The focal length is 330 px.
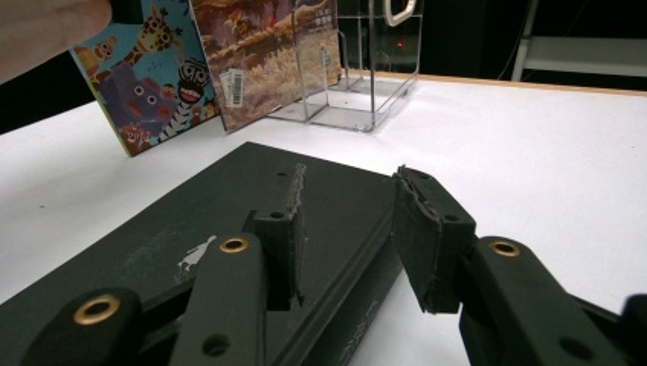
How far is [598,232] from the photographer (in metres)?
0.203

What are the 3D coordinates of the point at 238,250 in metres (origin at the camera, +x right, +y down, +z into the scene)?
(-0.018, 0.014, 0.070)

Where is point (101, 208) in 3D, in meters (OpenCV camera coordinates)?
(-0.189, 0.022, 0.282)

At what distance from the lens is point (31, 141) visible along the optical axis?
16.67 inches

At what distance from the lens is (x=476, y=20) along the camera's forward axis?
1.428 meters

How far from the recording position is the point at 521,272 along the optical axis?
0.062 meters

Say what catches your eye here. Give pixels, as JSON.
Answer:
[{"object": "clear rack", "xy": [351, 69]}]

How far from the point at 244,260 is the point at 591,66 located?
6.383 feet

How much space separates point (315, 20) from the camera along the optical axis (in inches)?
15.64

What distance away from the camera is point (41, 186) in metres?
0.323

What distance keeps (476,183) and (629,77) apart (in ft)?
6.000

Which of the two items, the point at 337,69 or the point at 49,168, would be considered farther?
the point at 337,69

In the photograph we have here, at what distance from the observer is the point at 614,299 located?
16.6 cm

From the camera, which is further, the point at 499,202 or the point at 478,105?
the point at 478,105

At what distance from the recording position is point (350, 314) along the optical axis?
14.1 centimetres

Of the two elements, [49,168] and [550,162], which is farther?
[49,168]

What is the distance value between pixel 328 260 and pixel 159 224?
10.9cm

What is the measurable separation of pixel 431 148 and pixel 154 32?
0.995 feet
